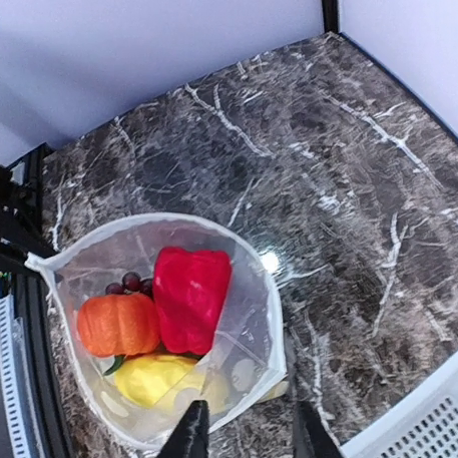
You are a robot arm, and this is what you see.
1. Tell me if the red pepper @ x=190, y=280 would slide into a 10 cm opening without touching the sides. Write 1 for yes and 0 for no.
1
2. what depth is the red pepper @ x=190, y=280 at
The red pepper @ x=190, y=280 appears at a camera distance of 26.1 cm.
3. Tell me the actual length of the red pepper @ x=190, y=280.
The estimated length of the red pepper @ x=190, y=280 is 8.2 cm.
